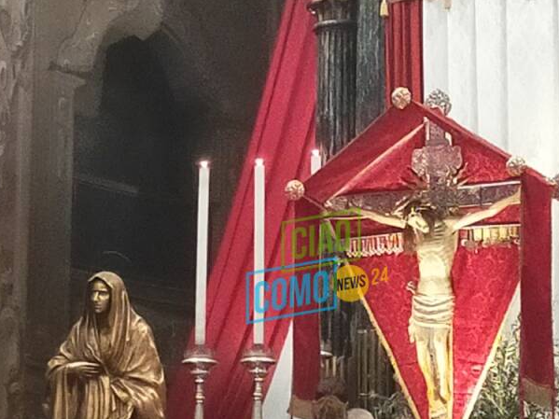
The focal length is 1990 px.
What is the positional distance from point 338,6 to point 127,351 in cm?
259

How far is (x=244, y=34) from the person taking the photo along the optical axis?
1413cm

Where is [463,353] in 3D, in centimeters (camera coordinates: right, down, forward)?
(90, 70, 973)

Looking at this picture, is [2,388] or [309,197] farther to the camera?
[2,388]

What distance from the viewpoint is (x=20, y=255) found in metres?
12.6

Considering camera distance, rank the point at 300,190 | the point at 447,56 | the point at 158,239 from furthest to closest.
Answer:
1. the point at 158,239
2. the point at 447,56
3. the point at 300,190

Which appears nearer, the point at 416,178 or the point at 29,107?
the point at 416,178

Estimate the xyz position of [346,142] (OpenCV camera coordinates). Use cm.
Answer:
(40, -39, 1171)

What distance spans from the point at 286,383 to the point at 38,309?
185 cm

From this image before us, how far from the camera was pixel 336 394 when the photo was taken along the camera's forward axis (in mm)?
8603

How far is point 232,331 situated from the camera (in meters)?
12.2

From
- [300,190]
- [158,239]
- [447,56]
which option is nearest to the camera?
[300,190]

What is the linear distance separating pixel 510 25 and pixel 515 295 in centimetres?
202

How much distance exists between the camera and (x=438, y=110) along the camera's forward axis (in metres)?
9.54

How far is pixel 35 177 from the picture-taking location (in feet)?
42.2

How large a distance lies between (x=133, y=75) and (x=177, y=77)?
311mm

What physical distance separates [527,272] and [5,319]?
14.3 ft

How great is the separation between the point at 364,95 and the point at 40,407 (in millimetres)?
2963

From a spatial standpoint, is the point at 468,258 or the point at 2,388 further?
the point at 2,388

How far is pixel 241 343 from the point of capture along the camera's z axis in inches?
478

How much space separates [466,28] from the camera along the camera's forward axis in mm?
11539

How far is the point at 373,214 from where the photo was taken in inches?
381

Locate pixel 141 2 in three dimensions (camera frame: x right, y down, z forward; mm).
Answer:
(-948, -1421, 13723)
